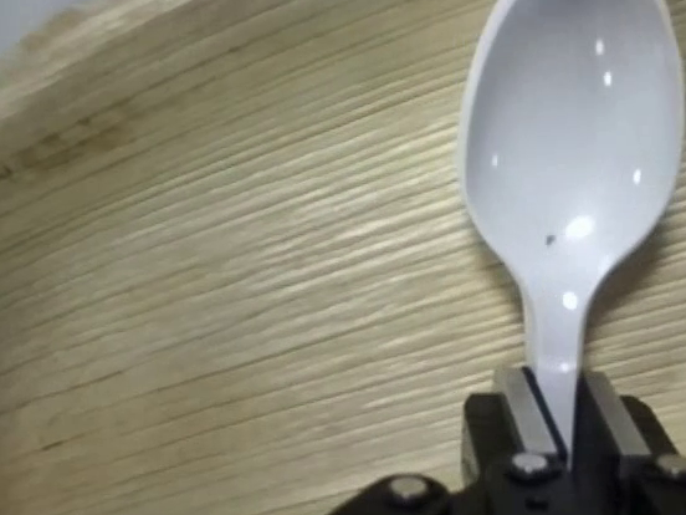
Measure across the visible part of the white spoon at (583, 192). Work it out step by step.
Real span ≈ 3.8 cm
Edge pixels: (458, 153), (661, 217)
Apparent span = √((661 − 458)² + (217 − 153)²) = 213 px
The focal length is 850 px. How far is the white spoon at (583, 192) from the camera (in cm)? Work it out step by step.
Distance = focal length × real span ÷ apparent span = 850 × 3.8 ÷ 213 = 15.2 cm
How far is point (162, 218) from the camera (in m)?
0.16
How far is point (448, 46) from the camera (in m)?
0.15
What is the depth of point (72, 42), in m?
0.14
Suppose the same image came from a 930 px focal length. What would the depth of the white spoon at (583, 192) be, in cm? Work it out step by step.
Distance = focal length × real span ÷ apparent span = 930 × 3.8 ÷ 213 = 16.6 cm
